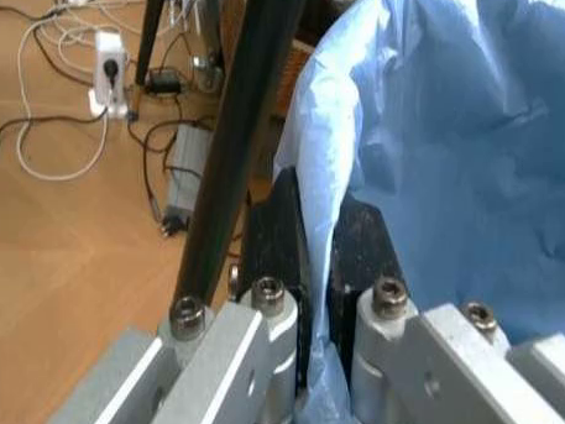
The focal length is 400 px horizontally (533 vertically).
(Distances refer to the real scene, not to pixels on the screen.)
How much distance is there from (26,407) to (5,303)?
16.7 cm

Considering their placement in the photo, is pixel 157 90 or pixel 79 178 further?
pixel 157 90

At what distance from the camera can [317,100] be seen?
0.326ft

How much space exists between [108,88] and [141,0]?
602 mm

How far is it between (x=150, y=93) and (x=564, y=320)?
1.196 metres

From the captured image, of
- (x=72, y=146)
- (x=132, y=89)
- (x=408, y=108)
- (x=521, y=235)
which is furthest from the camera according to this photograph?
(x=132, y=89)

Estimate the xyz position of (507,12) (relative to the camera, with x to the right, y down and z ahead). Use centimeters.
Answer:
(8.6, -5.7, 15.0)

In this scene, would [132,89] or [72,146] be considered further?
[132,89]

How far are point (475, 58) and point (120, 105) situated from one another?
3.608ft

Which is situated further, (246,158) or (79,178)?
(79,178)

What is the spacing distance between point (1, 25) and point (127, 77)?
39.3 centimetres

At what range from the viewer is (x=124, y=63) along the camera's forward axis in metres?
1.040

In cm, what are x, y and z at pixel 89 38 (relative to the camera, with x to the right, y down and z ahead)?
(-63.4, -42.7, 127.2)

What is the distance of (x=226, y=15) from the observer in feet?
3.940

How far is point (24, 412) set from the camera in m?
0.641

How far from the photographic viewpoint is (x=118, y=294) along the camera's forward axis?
2.660 ft

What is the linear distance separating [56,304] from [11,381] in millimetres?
126

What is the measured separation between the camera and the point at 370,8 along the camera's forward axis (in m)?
0.124

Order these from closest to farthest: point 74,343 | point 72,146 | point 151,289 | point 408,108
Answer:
1. point 408,108
2. point 74,343
3. point 151,289
4. point 72,146

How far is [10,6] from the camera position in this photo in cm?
122.9

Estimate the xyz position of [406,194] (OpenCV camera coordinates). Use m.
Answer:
(0.057, -0.006, 0.183)

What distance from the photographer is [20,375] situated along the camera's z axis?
66.9 centimetres

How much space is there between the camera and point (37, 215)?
84.9 centimetres
